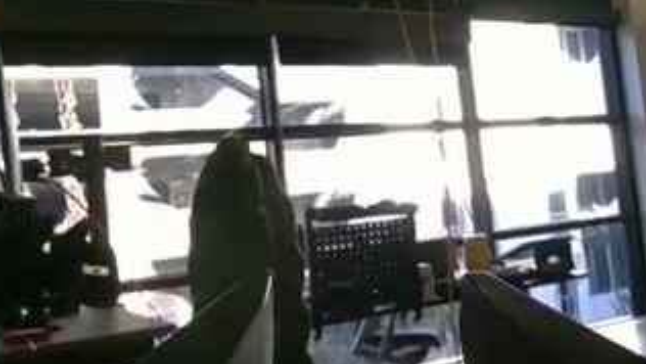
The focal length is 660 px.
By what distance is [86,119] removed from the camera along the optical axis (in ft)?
11.534

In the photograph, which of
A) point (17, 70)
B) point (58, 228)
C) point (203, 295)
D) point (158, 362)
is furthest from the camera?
point (17, 70)

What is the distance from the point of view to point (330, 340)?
4.006 metres

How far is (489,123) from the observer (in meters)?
4.724

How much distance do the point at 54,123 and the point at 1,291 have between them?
120.59 inches

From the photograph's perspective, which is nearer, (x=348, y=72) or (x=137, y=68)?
(x=137, y=68)

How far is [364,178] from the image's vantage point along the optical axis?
4.366 m

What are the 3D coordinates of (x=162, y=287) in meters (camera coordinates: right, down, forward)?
(-0.881, 0.576, 3.618)

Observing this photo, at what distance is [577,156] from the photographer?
514.4 cm

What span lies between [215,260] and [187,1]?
3266 millimetres

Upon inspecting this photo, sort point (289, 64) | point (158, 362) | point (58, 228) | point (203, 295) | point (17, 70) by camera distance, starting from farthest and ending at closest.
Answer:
point (289, 64) → point (17, 70) → point (58, 228) → point (203, 295) → point (158, 362)

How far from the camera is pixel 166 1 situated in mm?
3353

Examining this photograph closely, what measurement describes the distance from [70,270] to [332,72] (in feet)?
12.063

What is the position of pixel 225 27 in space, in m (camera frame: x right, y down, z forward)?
(-0.532, -0.842, 3.626)

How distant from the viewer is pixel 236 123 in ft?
12.847

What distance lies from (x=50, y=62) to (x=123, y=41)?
391mm

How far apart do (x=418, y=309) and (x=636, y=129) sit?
3074mm

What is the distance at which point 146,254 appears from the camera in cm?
360.0

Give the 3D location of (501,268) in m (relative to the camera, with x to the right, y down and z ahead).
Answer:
(0.859, 0.419, 3.218)

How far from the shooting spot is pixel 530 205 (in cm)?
492.4

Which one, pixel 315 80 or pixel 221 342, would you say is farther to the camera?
pixel 315 80

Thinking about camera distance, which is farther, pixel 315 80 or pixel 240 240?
pixel 315 80

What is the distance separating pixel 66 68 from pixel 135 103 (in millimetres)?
405
